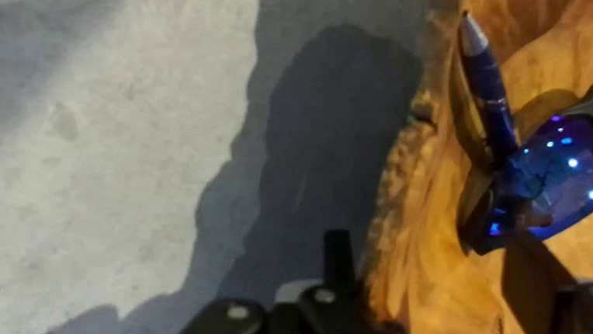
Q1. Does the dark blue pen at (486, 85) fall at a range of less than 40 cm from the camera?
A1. yes

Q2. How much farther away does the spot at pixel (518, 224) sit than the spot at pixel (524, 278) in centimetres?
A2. 7.5 cm

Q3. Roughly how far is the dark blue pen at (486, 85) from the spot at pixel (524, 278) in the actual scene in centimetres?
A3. 6.6 cm

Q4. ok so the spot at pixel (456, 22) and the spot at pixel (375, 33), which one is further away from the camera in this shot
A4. the spot at pixel (375, 33)

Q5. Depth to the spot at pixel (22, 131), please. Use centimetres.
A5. 12.1 cm

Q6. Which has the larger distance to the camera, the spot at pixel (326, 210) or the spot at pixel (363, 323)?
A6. the spot at pixel (326, 210)

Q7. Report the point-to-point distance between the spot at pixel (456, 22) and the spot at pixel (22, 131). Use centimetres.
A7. 9.4 cm

